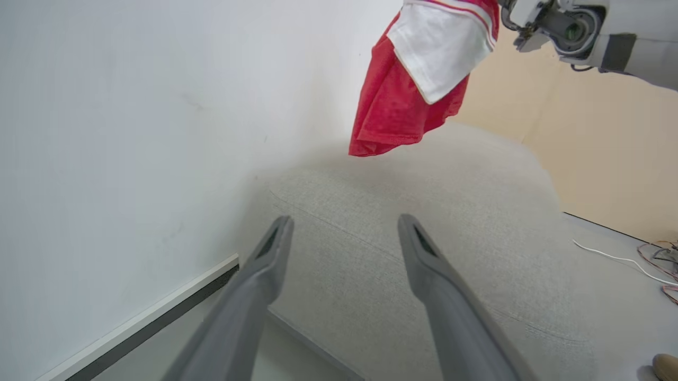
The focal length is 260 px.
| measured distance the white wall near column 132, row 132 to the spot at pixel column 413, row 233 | 0.411 m |
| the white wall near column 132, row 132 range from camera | 0.344 m |
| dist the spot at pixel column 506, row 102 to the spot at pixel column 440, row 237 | 1.122 m |
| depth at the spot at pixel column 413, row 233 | 0.094 m |
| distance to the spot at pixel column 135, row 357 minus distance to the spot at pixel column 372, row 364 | 0.081 m |
